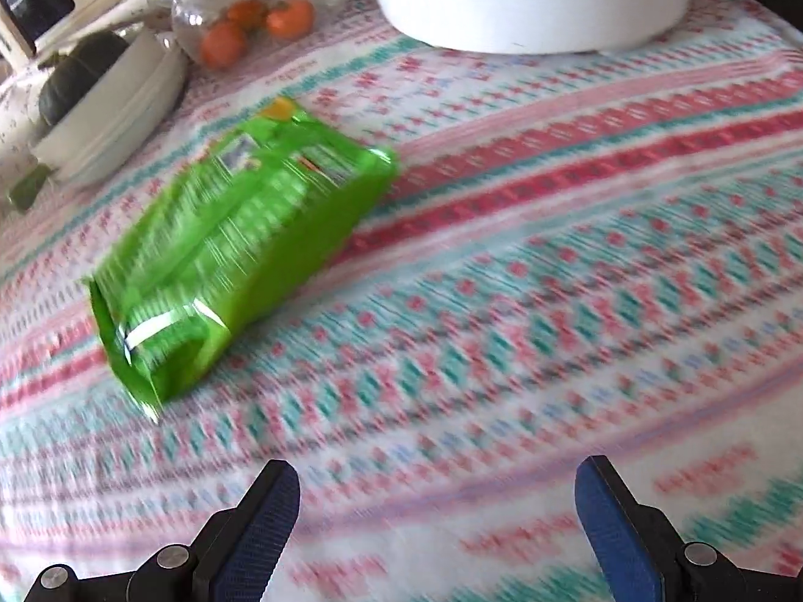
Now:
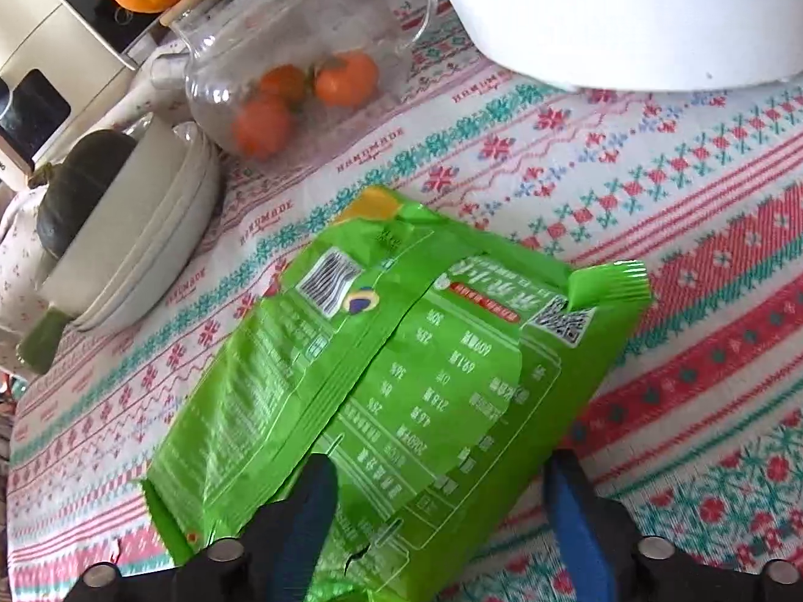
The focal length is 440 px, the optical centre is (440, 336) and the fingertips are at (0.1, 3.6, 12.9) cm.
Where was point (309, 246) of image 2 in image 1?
[231, 132]
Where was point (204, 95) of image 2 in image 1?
[183, 17]
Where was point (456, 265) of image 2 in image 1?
[307, 147]
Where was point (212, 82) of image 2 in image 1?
[191, 8]
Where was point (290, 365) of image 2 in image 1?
[201, 201]
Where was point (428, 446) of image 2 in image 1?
[258, 240]
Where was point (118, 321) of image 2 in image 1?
[86, 178]
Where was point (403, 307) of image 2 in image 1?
[270, 168]
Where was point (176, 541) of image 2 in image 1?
[104, 321]
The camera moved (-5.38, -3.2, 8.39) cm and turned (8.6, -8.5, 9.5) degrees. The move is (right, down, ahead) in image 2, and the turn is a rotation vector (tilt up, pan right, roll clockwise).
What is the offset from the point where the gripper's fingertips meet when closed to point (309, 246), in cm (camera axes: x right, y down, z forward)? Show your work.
Match in image 1: (231, 132)
Lens distortion: too large to triangulate
Estimated depth ≈ 17.9 cm
Right of the camera ≈ -5.6 cm
Down from the camera ≈ -3.9 cm
Offset = (right, down, depth) - fingertips = (-5.6, -3.9, 17.9) - (0.1, 3.6, 12.9) = (-5.7, -7.5, 5.0) cm
Between the fingers? no
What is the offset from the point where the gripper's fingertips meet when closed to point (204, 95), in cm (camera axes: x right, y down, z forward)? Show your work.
Match in image 1: (183, 17)
Lens distortion: too large to triangulate
Estimated depth ≈ 20.1 cm
Right of the camera ≈ -13.8 cm
Down from the camera ≈ -14.1 cm
Offset = (right, down, depth) - fingertips = (-13.8, -14.1, 20.1) - (0.1, 3.6, 12.9) = (-13.9, -17.7, 7.2) cm
Between the fingers? no
